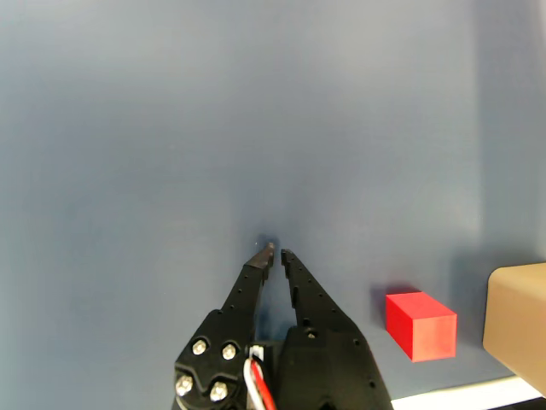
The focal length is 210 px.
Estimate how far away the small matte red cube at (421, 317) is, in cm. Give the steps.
Actual size ≈ 4.4 cm
Opposite edges: (421, 292), (421, 360)
Size in the image = 360 - 292 = 68 px
Distance from the camera = focal length · actual size / size in the image = 210 · 4.4 / 68 = 13.6 cm
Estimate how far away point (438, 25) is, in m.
0.149
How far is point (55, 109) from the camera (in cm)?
15.0
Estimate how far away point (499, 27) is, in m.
0.149
